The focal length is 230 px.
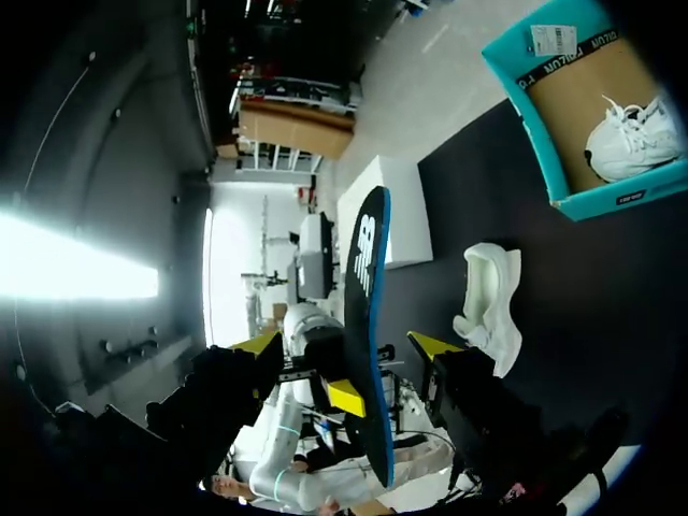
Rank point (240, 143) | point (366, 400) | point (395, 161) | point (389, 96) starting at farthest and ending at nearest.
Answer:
point (240, 143) → point (389, 96) → point (395, 161) → point (366, 400)

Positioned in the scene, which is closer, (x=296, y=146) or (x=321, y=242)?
(x=321, y=242)

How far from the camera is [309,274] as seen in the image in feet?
7.21

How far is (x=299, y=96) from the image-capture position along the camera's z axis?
270.7cm

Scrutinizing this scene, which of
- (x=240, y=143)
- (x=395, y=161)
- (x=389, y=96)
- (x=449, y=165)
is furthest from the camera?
(x=240, y=143)

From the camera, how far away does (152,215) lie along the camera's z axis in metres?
2.94

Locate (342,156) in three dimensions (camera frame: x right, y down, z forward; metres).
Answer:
(-0.060, -1.644, 3.611)

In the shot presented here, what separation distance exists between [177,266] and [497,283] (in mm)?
5339

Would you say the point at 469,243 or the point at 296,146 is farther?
the point at 296,146

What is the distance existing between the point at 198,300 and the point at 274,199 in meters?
2.83

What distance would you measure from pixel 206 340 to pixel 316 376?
5.15 metres

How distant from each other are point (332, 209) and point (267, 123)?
191.3 centimetres

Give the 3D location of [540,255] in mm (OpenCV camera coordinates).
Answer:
(358, 3, 306)

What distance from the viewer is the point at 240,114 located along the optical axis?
8.587ft

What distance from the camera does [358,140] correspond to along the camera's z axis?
2992mm

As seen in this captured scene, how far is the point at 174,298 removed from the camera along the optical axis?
12.667 feet

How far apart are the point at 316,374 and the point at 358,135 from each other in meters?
3.33

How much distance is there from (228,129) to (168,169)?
154.7 centimetres

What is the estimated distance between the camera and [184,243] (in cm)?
407.0

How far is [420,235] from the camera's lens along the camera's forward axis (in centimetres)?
60.1

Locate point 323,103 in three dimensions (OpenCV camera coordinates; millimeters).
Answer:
(-340, -2231, 2854)

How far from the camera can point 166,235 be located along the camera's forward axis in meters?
3.58
